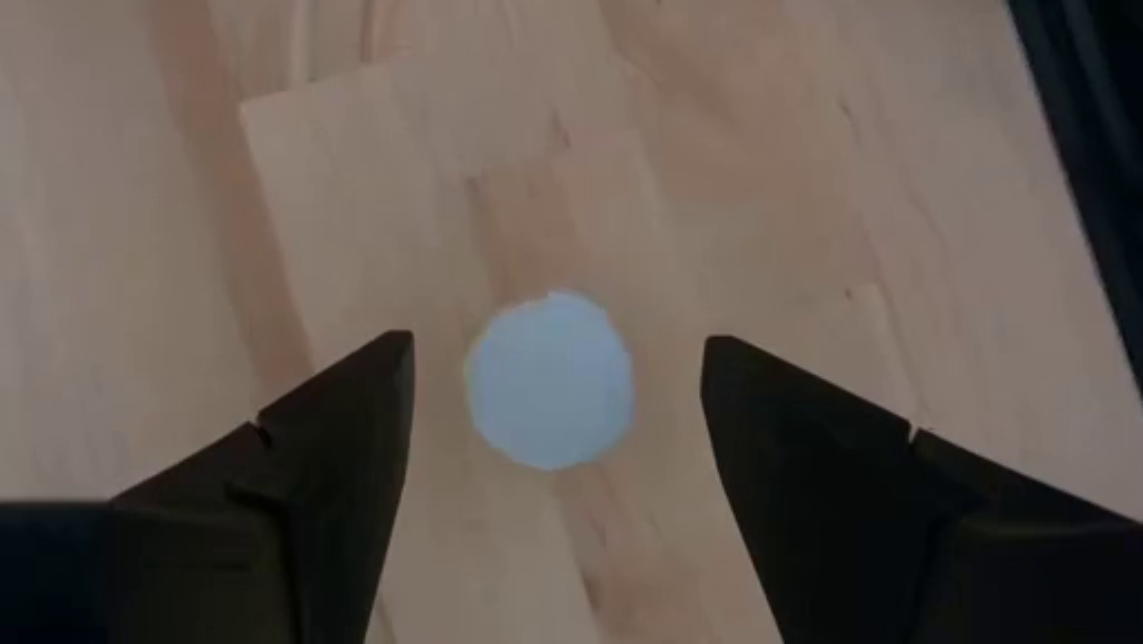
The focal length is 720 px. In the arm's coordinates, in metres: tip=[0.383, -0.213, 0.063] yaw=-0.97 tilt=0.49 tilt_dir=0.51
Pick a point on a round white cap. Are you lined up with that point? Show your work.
Round white cap: at (549, 377)
Spot straight below the gripper: (565, 373)
Error right in the image ~ -0.003 m
Error up in the image ~ -0.001 m
Image right, in the arm's axes = (cos(yaw), sin(yaw)) = (cos(-0.97), sin(-0.97)) = (0.565, -0.825)
Image up, in the arm's axes = (-sin(yaw), cos(yaw)) = (0.825, 0.565)
Move = error right * image right + error up * image up = -0.003 * (0.565, -0.825) + (-0.001) * (0.825, 0.565) = (-0.003, 0.002) m
New position = tip + move = (0.383, -0.213) + (-0.003, 0.002) = (0.380, -0.211) m
Distance to move = sqrt((-0.003)**2 + 0.002**2) = 0.004 m
Lined up (within 0.02 m)? 0.004 < 0.02, so yes
